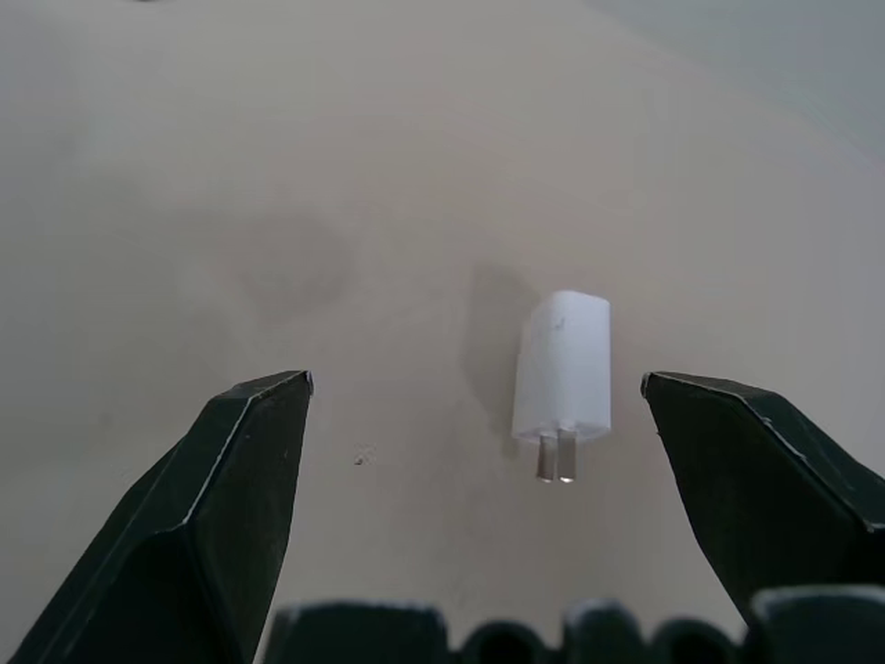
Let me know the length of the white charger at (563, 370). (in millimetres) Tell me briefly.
The length of the white charger at (563, 370) is about 61 mm.
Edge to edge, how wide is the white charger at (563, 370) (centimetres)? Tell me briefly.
The real-world width of the white charger at (563, 370) is close to 3.1 cm.
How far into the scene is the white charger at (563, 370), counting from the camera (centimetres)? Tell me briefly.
The estimated depth of the white charger at (563, 370) from the camera is 17.4 cm.
